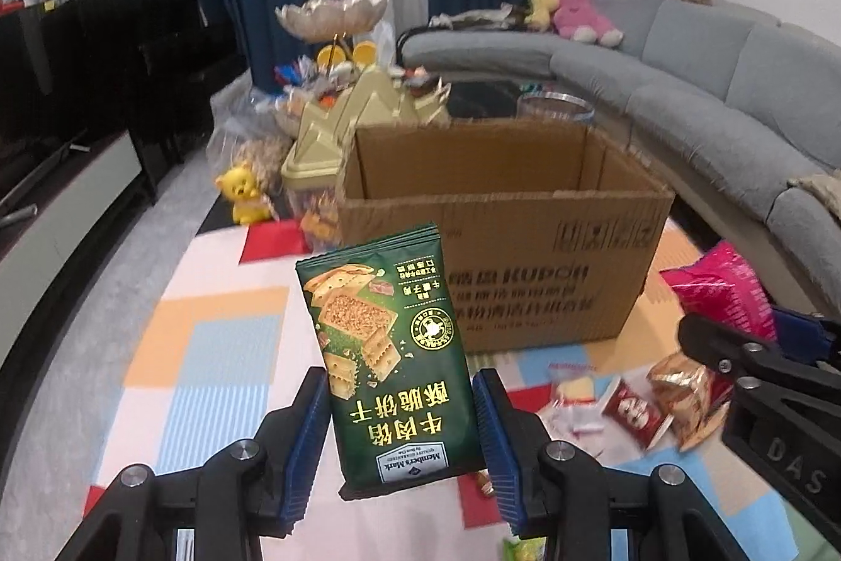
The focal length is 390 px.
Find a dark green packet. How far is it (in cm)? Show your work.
Location: (379, 304)
Edges: (329, 374), (462, 348)
Span in the image = √((462 - 329)² + (374 - 348)²) = 136 px
True span ≈ 4.2 cm
Depth = focal length × true span / span in the image = 390 × 4.2 / 136 = 12.0 cm
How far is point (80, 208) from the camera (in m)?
1.019
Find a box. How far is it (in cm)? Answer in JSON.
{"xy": [551, 222], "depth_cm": 22.5}
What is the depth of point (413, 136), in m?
0.332
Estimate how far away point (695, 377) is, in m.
0.229
